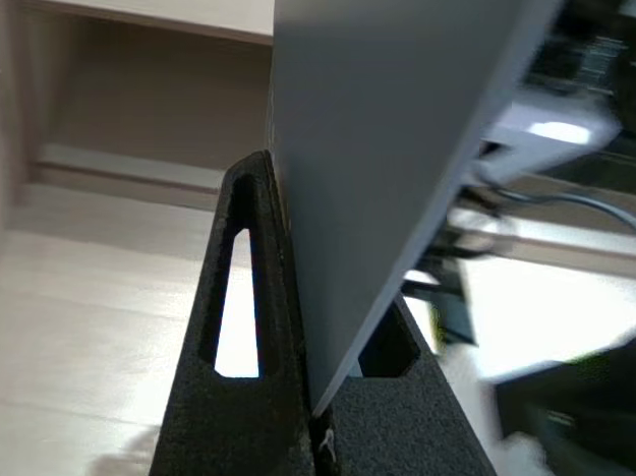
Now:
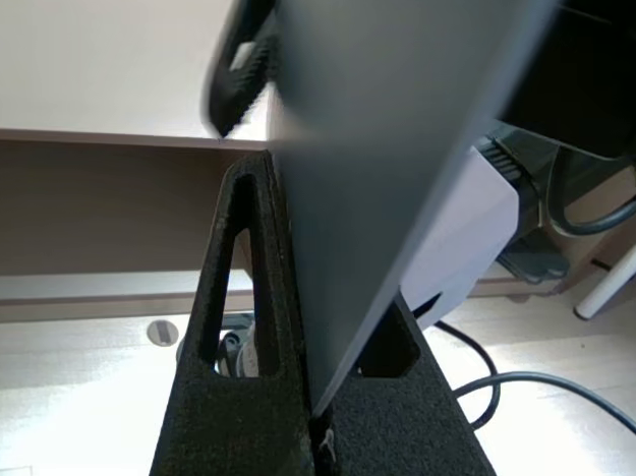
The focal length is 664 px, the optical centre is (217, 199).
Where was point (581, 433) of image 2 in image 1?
out of view
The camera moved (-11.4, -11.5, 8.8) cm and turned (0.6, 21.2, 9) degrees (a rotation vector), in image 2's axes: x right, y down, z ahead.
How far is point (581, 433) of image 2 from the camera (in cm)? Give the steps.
In image 1: out of view, so can't triangulate
Depth ≈ 111.9 cm
